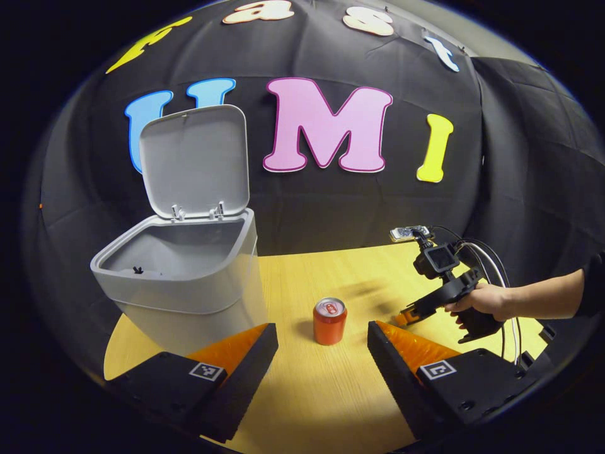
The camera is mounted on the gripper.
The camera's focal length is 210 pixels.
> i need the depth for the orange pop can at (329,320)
About 12.3 inches from the camera.
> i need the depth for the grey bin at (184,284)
About 5.8 inches from the camera.
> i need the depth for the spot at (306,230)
About 25.7 inches from the camera.
